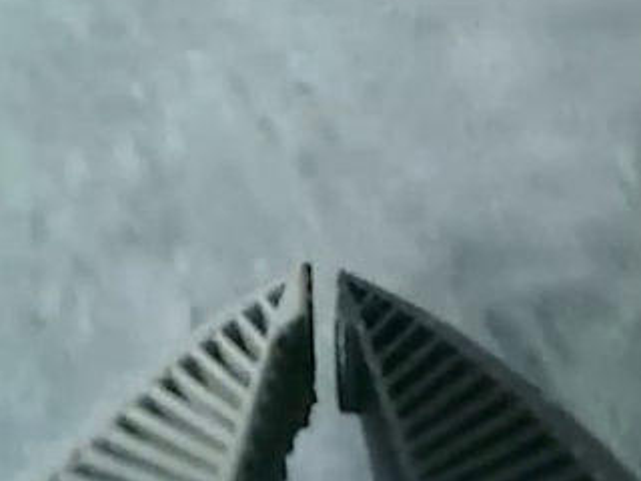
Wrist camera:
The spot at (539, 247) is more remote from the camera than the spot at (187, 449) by 7.2 cm.
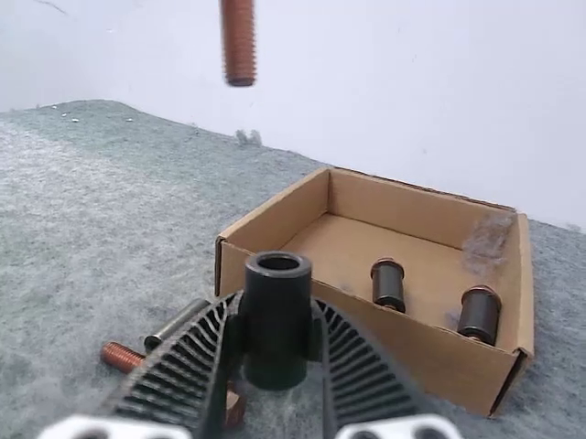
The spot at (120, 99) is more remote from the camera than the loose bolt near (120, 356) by 45.6 cm.
